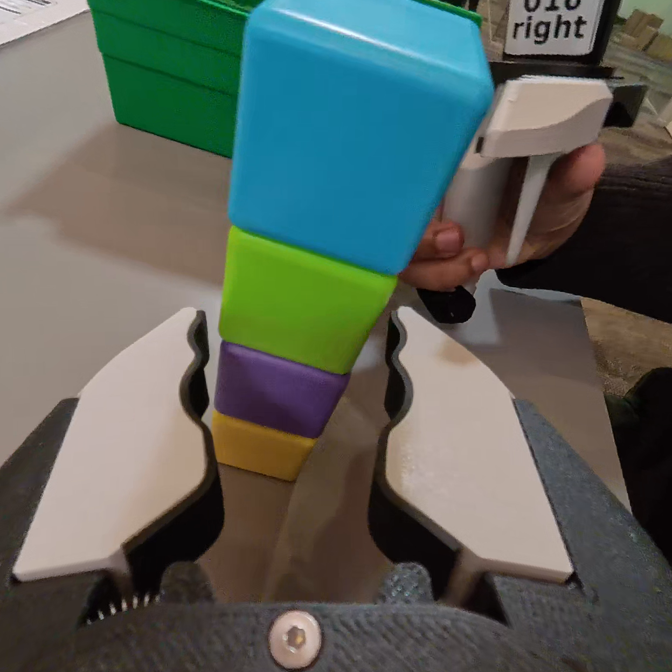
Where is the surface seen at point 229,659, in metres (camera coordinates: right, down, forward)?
(-0.012, 0.036, 0.047)

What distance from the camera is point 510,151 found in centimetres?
11.6

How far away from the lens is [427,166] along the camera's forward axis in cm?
7.9

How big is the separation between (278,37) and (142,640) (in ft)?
0.279

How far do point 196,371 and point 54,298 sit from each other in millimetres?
171

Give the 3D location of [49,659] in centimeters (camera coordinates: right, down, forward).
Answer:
(-3.2, 3.6, 4.5)

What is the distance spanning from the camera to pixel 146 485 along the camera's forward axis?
0.228 ft

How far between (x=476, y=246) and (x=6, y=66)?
409 millimetres

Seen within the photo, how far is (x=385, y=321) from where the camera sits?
277mm

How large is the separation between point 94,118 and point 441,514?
393 mm

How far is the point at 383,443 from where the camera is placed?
8.5cm

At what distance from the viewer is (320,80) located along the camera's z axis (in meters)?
0.071

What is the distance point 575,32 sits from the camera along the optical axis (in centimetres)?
21.0

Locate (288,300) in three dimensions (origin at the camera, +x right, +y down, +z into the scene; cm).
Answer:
(-1.3, -0.9, 10.7)

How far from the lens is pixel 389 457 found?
0.256 feet

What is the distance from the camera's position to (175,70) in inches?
11.69
